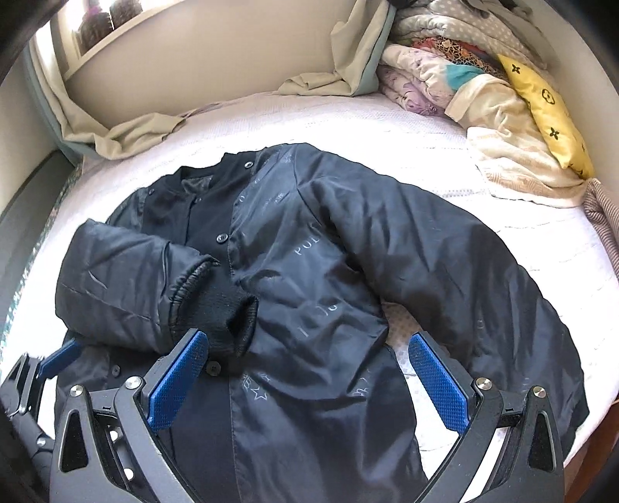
How far back from the lens is the spot at (374, 221) in meters? Use a full sentence.
Relative to the camera, the spot at (374, 221) sits at a depth of 0.195 m.
Find the distance between the spot at (267, 335) and the camera. Give it in meters. Use a full sentence.
The photo places the spot at (267, 335) at a depth of 0.188 m.
Is the spot at (193, 271) less than 0.09 m out from the lens? Reply YES or NO.
NO.
camera to the spot at (272, 385) distance pls
Give it in meters. Use a full sentence.
Seen from the camera, the spot at (272, 385) lies at a depth of 0.167 m.
How far is the spot at (330, 337) from where the picture was taken in meters? Use a full sentence.
From where the picture was taken, the spot at (330, 337) is about 0.168 m away.
Tell me how far into the scene the spot at (300, 125) sits, measured from the camera. Give it in meters. Use a full sentence.
In camera coordinates, the spot at (300, 125) has a depth of 0.486 m.
What's the straight distance from the spot at (374, 221) over to the spot at (283, 422) in meters? Use a full sentence.
Going straight from the spot at (374, 221) to the spot at (283, 422) covers 0.178 m.
